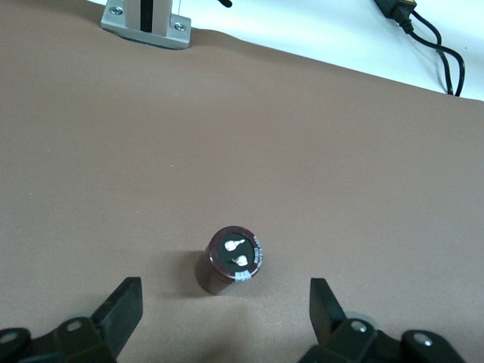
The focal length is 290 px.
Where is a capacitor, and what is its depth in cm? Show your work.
Pixel: (231, 260)
Edges: (207, 247), (252, 277)
Span in the image = √((252 − 207)² + (277 − 247)²) = 54 px
Actual span ≈ 2.8 cm
Depth = focal length × actual span ÷ span in the image = 290 × 2.8 ÷ 54 = 15.0 cm
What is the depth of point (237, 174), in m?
0.23
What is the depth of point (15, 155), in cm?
18.8
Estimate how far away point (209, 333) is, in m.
0.17
